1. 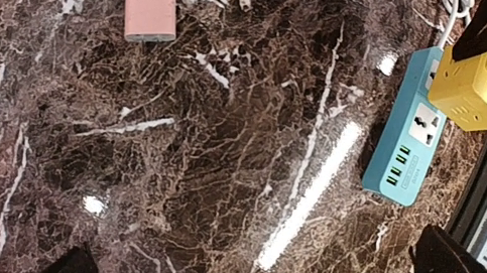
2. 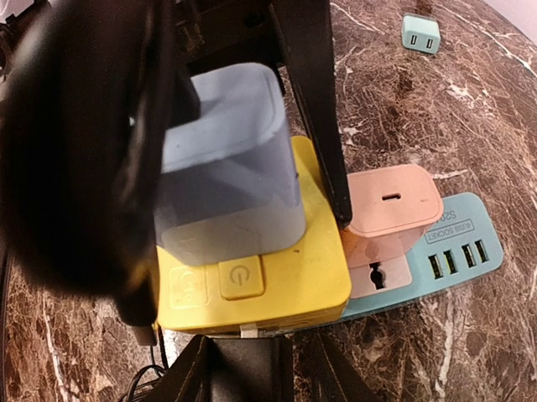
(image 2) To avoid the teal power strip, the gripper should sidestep left.
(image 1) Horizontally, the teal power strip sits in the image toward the right.
